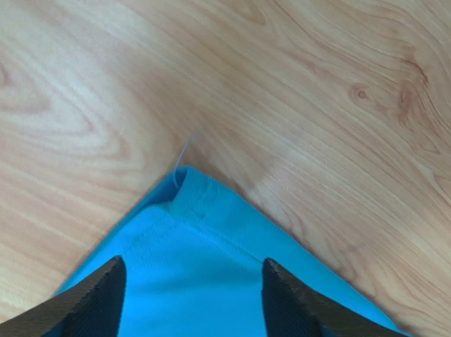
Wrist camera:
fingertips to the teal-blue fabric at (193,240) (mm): 32
